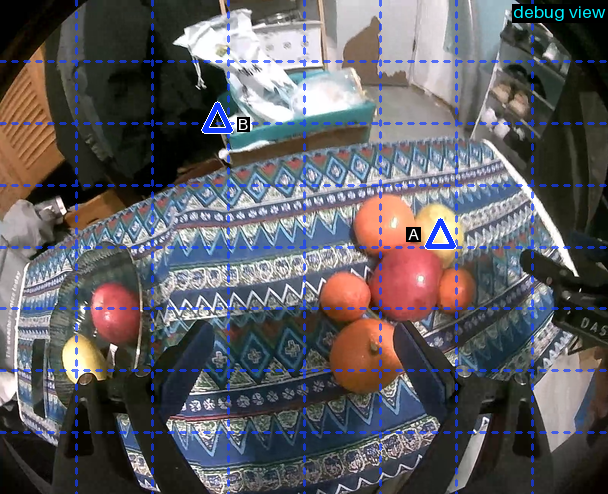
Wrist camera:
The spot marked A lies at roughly 206 millimetres from the camera.
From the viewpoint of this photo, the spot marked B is 501 millimetres away.
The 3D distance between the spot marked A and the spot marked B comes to 575 millimetres.
